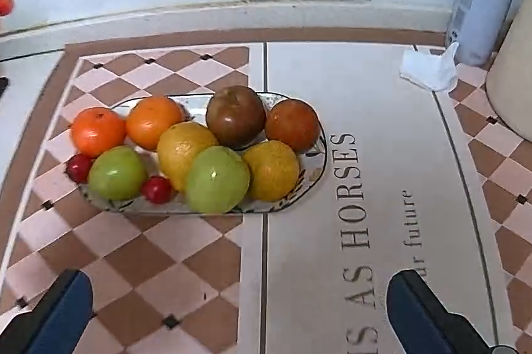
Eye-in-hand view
[request] how wide the brownish round fruit located at x=291, y=122 is (centimeters)? Number only.
[reply] 5
[request] Distance of the brownish round fruit located at x=291, y=122 from the lens (centimeters)? Number only.
[reply] 38
